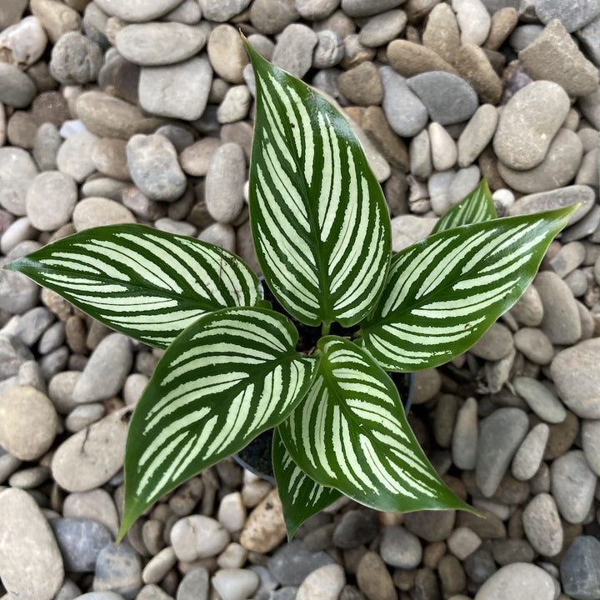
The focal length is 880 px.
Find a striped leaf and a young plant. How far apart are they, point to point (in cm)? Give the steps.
Striped leaf: pixel (314, 205), depth ≈ 37.5 cm
Young plant: pixel (316, 287), depth ≈ 40.1 cm
Difference in the image plane ≈ 3.5 cm
Depth difference = 40.1 - 37.5 = 2.6 cm
Distance = √(difference in the image plane² + depth difference²) = √(3.5² + 2.6²) = 4.4 cm
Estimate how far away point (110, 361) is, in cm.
56.1
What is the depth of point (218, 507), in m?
0.548
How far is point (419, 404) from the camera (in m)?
0.552
